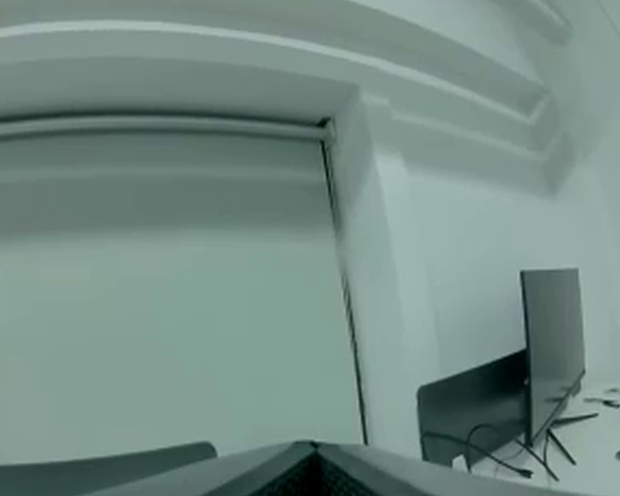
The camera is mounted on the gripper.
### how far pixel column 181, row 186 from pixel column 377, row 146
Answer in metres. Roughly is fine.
about 0.52 metres

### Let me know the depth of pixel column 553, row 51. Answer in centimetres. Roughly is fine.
about 124 centimetres

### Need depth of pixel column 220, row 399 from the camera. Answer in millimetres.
about 737 millimetres

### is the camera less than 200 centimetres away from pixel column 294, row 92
yes

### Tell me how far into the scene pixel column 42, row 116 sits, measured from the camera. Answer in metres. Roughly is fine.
about 0.72 metres

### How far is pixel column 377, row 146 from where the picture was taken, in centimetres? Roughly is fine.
about 85 centimetres

